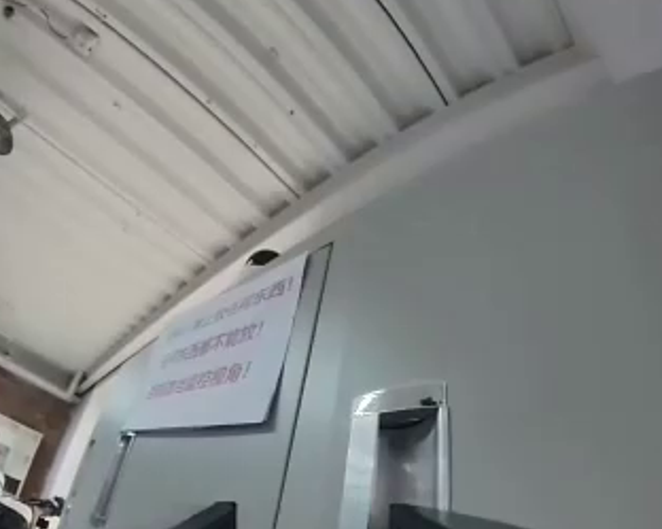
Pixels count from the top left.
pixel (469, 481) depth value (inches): 3.2
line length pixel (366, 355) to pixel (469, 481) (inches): 3.2
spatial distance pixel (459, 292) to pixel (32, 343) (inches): 184.1
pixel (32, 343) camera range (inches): 115.7
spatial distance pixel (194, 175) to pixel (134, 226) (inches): 22.0
